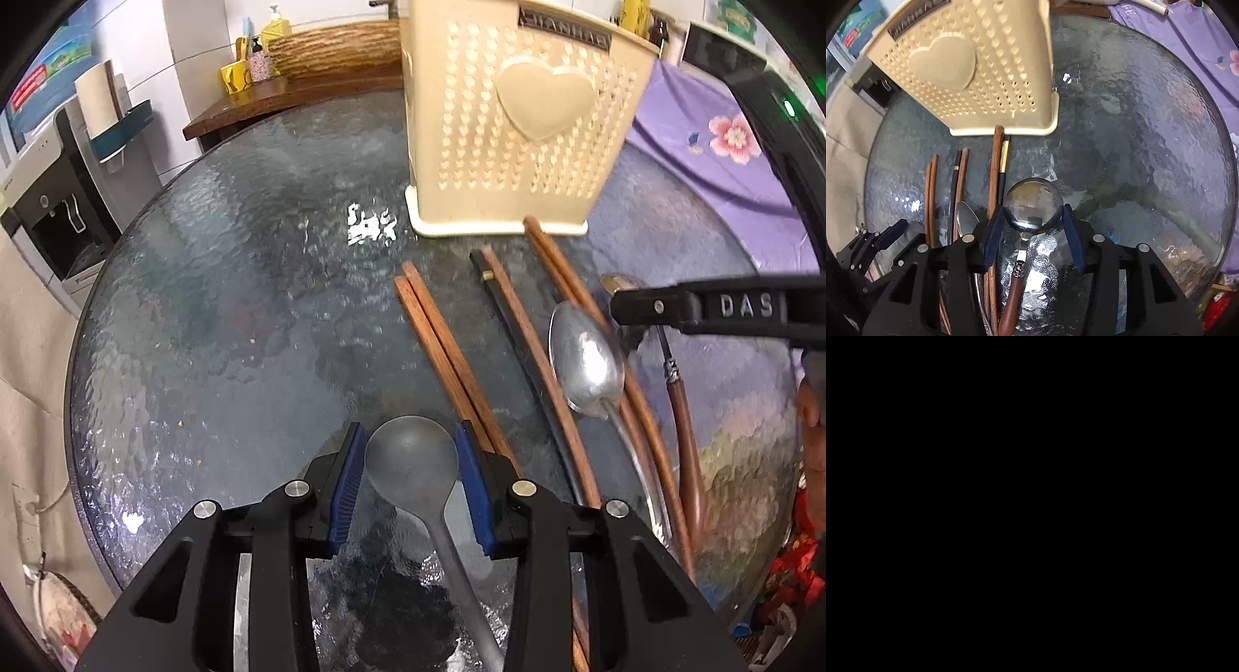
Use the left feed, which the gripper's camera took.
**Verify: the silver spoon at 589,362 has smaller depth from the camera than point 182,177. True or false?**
True.

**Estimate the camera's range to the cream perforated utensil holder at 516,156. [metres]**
0.148 m.

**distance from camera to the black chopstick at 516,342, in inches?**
6.0 in.

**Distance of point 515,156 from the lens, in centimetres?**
14.8 cm.

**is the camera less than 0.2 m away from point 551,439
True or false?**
True.

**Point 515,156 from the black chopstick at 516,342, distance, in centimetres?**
10.5 cm.

